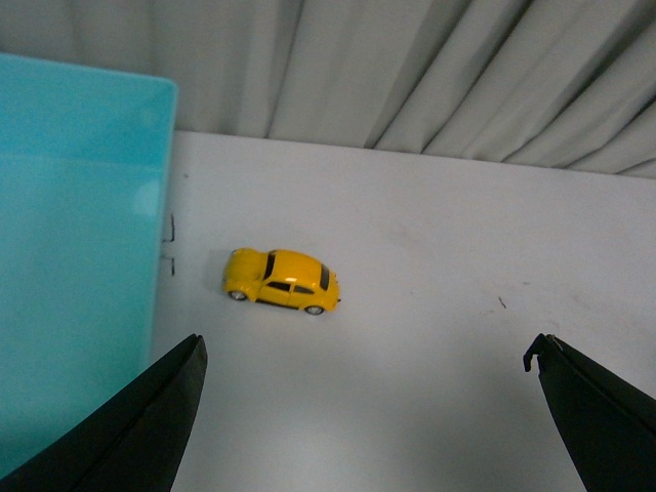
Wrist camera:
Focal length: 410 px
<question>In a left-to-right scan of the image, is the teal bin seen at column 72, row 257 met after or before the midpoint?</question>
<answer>Before</answer>
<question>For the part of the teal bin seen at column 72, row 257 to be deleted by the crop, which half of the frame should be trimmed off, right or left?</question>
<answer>Left</answer>
